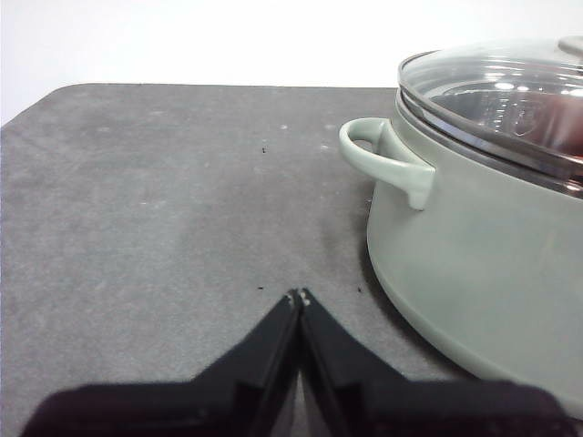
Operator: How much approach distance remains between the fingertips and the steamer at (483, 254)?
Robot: 2.3 inches
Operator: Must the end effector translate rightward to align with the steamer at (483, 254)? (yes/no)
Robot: Yes
